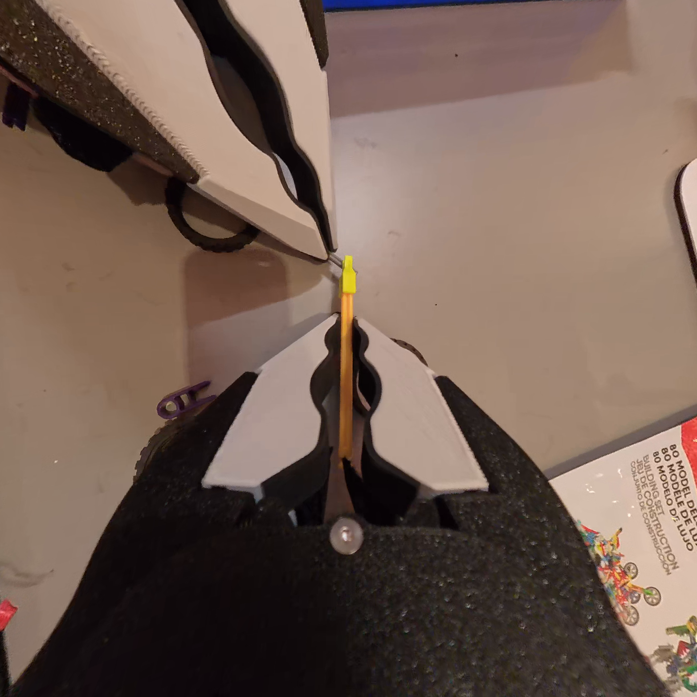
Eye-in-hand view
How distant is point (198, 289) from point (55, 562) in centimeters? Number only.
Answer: 13.2
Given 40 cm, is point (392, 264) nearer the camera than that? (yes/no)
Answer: yes
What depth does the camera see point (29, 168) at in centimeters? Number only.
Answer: 13.3
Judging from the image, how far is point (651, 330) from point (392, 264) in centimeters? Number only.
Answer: 18.3
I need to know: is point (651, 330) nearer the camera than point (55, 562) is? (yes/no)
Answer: no
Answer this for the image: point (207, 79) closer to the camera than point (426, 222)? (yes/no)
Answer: yes
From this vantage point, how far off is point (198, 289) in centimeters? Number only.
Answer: 14.4
